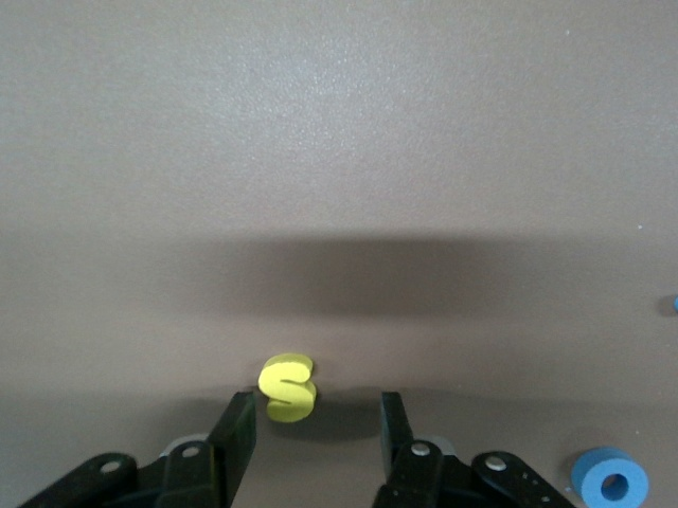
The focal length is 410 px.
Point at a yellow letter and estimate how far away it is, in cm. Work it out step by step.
Location: (286, 375)
Edge pixels: (282, 355), (292, 421)
Size in pixels = sqrt((292 - 282)^2 + (421 - 355)^2) = 67 px
Real size ≈ 2.6 cm
Depth = focal length * real size / size in pixels = 410 * 2.6 / 67 = 15.9 cm
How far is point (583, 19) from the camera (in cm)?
13.4
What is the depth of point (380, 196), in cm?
14.6
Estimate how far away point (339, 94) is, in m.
0.140
